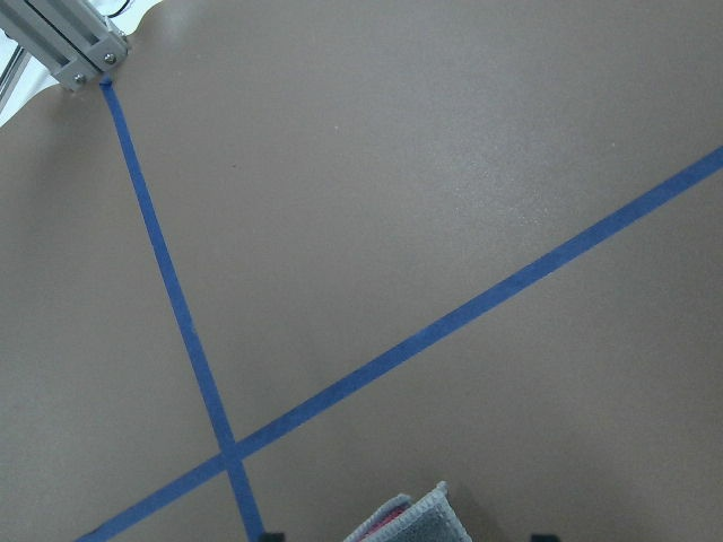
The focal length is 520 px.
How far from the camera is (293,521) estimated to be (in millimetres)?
265

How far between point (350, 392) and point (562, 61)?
0.237 m

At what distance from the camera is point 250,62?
0.416m

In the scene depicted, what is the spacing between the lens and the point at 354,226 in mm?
324

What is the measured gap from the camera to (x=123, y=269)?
37.3 centimetres

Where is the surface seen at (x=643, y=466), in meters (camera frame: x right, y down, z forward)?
(0.122, 0.086, 0.226)

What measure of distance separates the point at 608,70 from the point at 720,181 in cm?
9.3

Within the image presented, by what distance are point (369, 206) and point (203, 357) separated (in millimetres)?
139

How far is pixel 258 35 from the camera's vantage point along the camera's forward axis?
42.6 centimetres

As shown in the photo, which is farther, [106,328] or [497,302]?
[106,328]

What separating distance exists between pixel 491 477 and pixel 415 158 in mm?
189

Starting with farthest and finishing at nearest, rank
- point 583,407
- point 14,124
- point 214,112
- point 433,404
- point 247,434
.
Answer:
point 14,124
point 214,112
point 247,434
point 433,404
point 583,407

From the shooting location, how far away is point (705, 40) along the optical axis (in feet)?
0.968

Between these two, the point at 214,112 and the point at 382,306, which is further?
the point at 214,112

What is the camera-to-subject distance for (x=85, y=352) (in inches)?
13.98

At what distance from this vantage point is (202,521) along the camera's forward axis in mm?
281

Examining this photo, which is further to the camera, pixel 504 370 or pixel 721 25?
pixel 721 25

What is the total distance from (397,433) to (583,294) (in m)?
0.118

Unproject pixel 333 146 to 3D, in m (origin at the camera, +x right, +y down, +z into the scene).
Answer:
(-0.019, -0.083, 0.354)

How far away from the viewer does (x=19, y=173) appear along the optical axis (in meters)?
0.460

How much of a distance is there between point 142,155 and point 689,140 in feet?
1.232

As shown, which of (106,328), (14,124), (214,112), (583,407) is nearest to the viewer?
(583,407)

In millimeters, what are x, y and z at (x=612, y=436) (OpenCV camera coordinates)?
(113, 76, 234)
